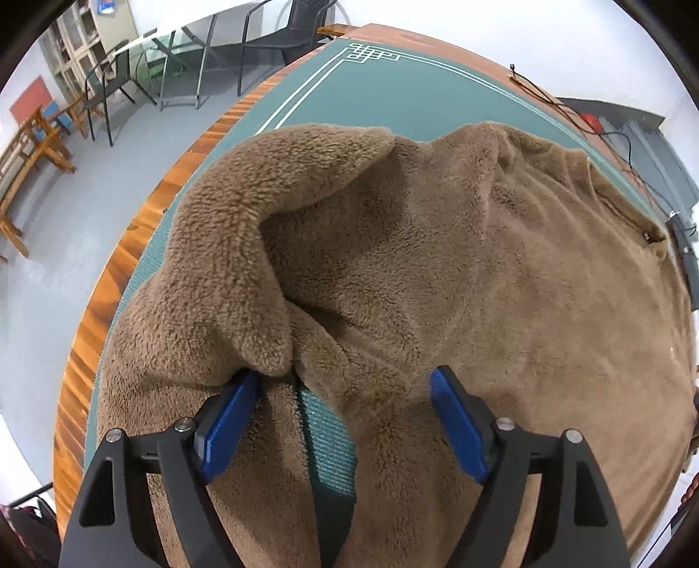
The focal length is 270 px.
Estimate the camera's range to the green mat seen at (371, 88). Report lengths in cm. Number only.
Answer: 22.3
Estimate the camera's range to point (432, 327). Report lengths in cm. Number only.
Answer: 11.8
Estimate the camera's range to point (207, 127). Report lengths in cm. Number only.
Answer: 121.7
Estimate the camera's range to point (337, 123). Report lengths in cm. Number only.
Answer: 19.7
